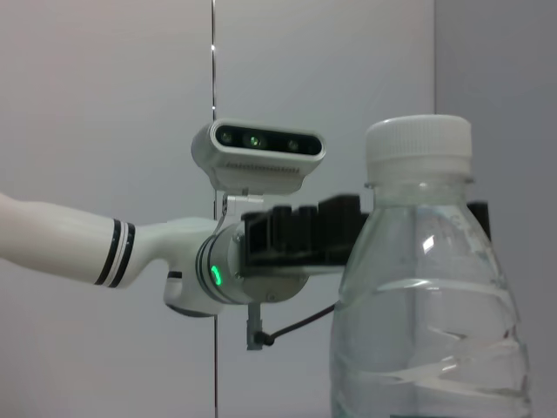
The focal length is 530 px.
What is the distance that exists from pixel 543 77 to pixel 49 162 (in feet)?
2.07

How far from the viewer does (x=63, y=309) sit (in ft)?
2.41

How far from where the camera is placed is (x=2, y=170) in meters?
0.71

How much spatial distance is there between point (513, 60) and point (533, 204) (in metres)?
0.18

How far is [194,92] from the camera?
2.534 ft

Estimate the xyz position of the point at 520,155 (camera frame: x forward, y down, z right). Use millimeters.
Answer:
(639, -66, 283)

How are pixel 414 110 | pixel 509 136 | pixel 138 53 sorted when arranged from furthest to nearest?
pixel 414 110
pixel 138 53
pixel 509 136

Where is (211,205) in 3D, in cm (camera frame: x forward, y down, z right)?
(78.5, -0.7, -10.8)

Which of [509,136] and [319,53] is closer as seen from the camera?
[509,136]

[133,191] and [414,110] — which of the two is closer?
[133,191]

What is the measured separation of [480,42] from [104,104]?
0.52 metres

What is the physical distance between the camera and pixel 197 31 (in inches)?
30.20

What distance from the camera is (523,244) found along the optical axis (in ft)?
2.07

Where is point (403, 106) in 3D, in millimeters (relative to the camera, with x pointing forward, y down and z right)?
(859, -168, 193)

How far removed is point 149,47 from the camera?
0.75 metres

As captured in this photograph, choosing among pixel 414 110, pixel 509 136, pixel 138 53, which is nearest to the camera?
pixel 509 136

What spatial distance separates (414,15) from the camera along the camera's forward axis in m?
0.86

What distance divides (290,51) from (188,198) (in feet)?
0.90

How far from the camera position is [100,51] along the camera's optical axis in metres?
0.73

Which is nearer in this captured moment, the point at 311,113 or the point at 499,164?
the point at 499,164

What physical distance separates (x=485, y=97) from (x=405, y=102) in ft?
0.55

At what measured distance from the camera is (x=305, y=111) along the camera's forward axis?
2.694 ft

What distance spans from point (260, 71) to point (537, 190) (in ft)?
1.38
